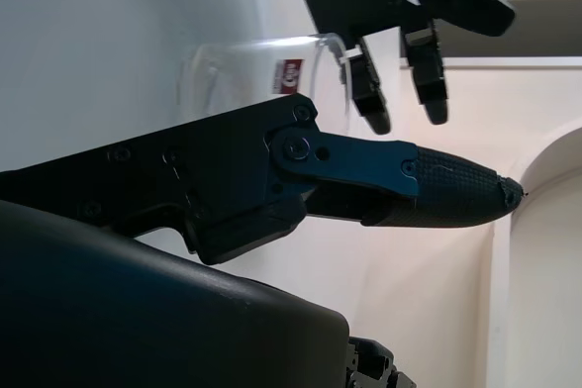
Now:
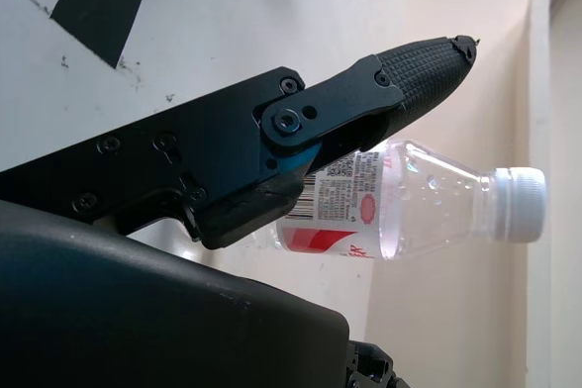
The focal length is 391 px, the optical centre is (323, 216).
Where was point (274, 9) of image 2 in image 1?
[251, 272]
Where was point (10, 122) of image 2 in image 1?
out of view
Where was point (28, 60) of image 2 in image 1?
out of view
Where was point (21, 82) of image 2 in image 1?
out of view
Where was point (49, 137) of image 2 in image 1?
out of view
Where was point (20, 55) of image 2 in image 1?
out of view
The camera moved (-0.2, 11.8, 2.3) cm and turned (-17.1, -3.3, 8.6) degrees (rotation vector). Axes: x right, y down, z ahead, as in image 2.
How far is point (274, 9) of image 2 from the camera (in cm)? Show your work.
Same point in image 1: (251, 272)
Lens distortion: small
With the camera's turn undone = (251, 272) rotated by (17.1, 3.3, -8.6) degrees = (275, 163)
Shift in y = 163 - 9 = 154 px
Pixels from centre = 163 - 216 = -53 px
Depth = (focal length * move down - pixels from centre * move ahead) / shift = (391 * 11.8 - (-53) * 2.3) / 154 = (4613.8 - (-121.9)) / 154 = 4735.7 / 154 = 30.8 cm
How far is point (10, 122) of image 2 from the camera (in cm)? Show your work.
Same point in image 1: out of view, so can't triangulate
Depth: about 13.1 cm
